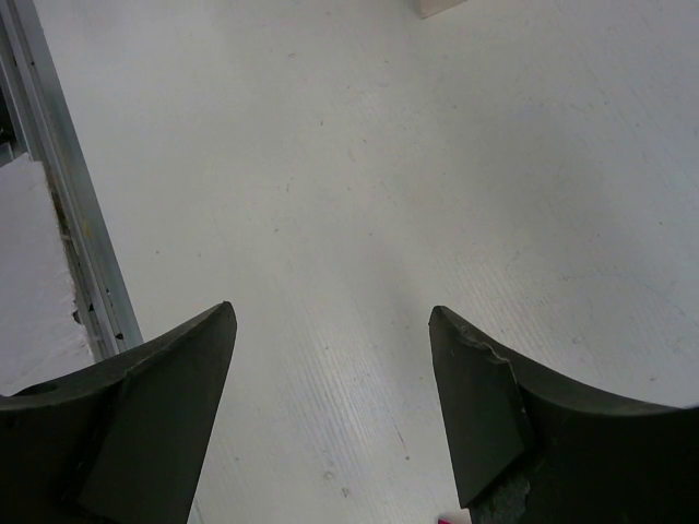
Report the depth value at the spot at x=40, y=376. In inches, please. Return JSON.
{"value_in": 13.5}
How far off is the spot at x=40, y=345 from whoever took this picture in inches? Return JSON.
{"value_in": 13.7}
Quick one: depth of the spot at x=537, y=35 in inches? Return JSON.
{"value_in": 11.9}
